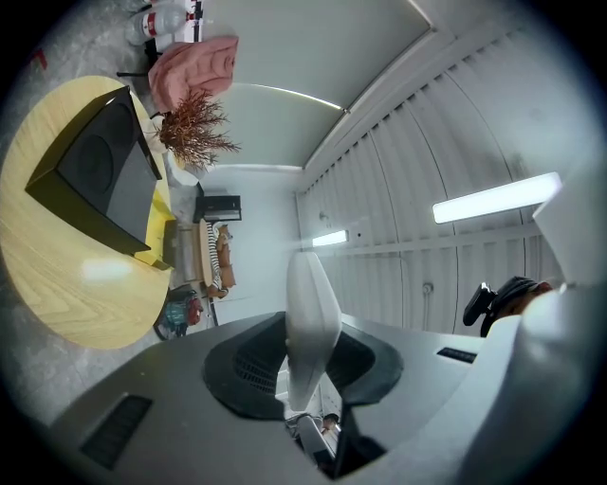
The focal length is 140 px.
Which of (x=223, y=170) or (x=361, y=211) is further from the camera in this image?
(x=223, y=170)

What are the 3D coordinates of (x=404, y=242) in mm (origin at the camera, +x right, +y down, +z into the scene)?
(1218, 8, 1462)

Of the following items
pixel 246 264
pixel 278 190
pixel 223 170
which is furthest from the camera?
pixel 278 190

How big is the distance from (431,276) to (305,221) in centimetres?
326.1

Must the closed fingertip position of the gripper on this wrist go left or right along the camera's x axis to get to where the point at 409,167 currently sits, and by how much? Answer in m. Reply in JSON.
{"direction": "right", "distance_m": 1.333}

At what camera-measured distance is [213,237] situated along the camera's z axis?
8.969 feet

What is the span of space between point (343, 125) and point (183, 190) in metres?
2.87

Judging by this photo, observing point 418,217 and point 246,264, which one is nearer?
point 418,217

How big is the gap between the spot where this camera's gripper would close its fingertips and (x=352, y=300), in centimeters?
288.5

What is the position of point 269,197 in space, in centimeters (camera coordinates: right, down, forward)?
(-84.2, -124.2, 381.8)

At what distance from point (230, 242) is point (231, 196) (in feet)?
3.64

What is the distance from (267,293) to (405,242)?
10.499 feet

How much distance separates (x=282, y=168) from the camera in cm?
303.3

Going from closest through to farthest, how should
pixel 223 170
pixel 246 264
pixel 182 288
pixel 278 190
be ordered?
pixel 182 288 → pixel 223 170 → pixel 246 264 → pixel 278 190

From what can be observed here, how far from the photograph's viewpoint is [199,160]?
322mm

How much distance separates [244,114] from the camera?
1.55 meters

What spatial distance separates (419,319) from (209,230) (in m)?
3.79

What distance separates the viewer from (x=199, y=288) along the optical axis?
2.43 meters

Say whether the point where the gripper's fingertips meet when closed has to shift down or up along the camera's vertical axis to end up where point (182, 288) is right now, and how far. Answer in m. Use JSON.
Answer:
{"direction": "down", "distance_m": 0.425}

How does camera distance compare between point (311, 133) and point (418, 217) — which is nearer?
point (418, 217)

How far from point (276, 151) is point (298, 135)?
541mm

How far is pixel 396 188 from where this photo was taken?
1.60m

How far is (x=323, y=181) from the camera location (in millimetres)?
3166

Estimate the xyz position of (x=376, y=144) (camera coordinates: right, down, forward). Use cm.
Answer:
(114.4, -148.3, 177.1)

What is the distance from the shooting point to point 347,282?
269.0cm

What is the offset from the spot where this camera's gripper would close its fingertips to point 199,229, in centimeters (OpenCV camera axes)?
(-131.6, -21.7, 153.0)

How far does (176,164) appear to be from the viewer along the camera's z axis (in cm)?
129.1
